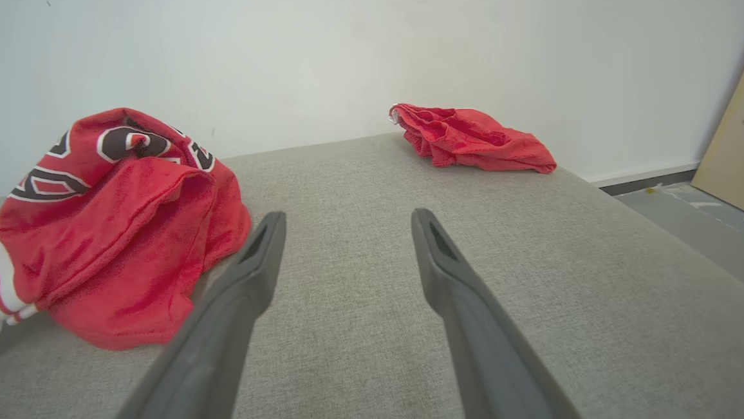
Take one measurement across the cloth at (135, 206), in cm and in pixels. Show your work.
True size ≈ 14.2 cm
Edge pixels: (52, 316), (188, 137)
Size in the image = √((188 − 52)² + (316 − 137)²) = 225 px
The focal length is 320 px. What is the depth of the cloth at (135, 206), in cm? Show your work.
Depth = focal length × true size / size in the image = 320 × 14.2 / 225 = 20.2 cm
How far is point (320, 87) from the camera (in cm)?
59.8
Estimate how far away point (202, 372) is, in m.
0.060
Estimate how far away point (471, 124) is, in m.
0.345
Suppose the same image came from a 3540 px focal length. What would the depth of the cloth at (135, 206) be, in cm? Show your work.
Depth = focal length × true size / size in the image = 3540 × 14.2 / 225 = 223.4 cm
